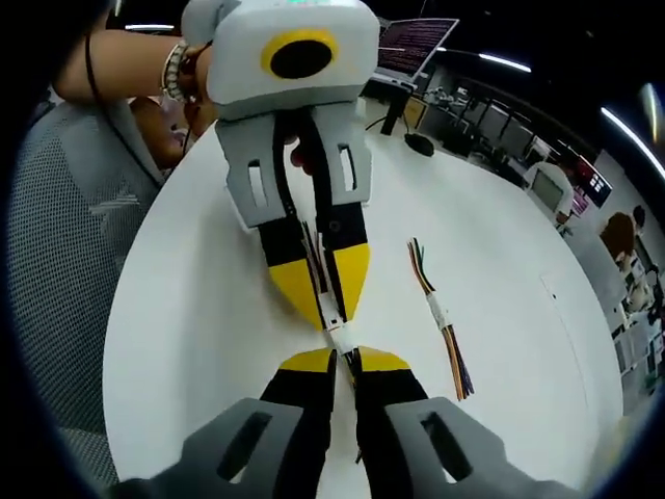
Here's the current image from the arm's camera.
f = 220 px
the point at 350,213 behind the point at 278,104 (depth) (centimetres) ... 3
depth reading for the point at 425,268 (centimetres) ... 21
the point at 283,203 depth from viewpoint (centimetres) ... 11
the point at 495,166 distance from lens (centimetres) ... 340
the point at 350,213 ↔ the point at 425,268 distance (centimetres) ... 13
